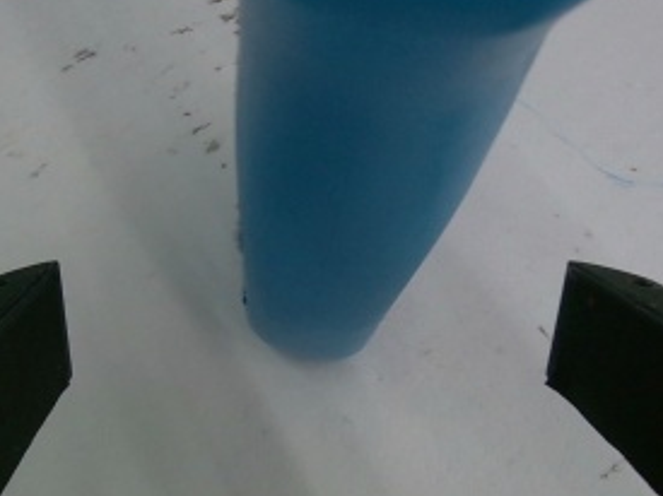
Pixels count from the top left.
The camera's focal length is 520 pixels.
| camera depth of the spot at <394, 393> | 6.7 in. |
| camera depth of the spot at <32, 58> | 8.2 in. |
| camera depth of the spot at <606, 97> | 9.0 in. |
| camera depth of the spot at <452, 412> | 6.7 in. |
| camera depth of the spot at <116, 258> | 7.0 in. |
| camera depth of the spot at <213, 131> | 8.0 in. |
